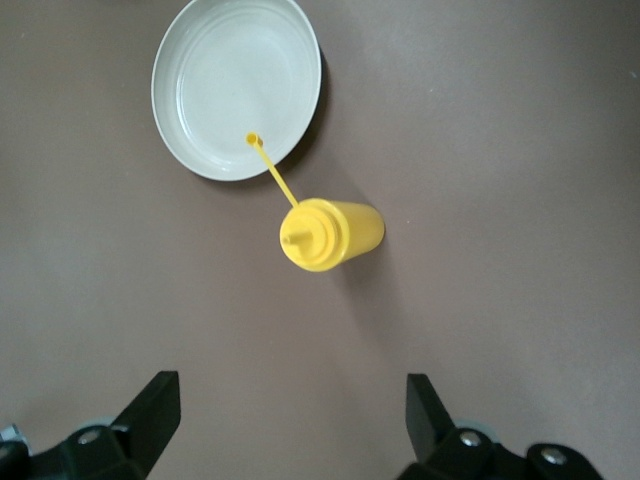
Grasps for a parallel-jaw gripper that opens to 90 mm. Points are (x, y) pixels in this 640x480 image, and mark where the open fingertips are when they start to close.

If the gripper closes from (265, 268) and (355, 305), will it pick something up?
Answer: No

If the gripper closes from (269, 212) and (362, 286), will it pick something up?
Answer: Yes

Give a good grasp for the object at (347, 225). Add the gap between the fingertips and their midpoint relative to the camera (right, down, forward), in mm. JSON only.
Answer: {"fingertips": [[278, 215], [373, 245]], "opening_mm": 71, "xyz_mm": [1, -8, 268]}

